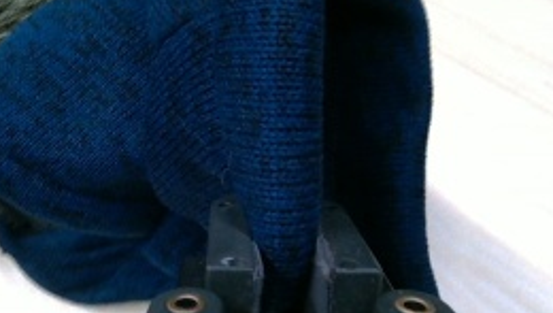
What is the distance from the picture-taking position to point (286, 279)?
8.3 centimetres

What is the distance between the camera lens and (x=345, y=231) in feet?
0.284

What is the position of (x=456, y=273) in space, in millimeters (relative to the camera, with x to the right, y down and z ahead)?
(80, 53, 213)

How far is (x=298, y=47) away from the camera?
0.079 m

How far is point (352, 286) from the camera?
0.238 feet

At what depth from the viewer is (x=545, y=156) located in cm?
25.4

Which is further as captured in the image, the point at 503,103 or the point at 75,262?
the point at 503,103

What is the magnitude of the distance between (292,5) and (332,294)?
47mm

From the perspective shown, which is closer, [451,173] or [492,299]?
[492,299]

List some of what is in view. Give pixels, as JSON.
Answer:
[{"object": "hat", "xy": [224, 77]}]

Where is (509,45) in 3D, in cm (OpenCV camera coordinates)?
(14.5, -6.9, 31.4)

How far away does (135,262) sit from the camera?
202 millimetres

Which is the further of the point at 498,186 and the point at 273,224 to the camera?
the point at 498,186

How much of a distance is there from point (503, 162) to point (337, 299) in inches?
8.28

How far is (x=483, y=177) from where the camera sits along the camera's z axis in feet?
0.809

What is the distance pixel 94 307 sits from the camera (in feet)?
0.680

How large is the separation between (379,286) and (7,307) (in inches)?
8.18
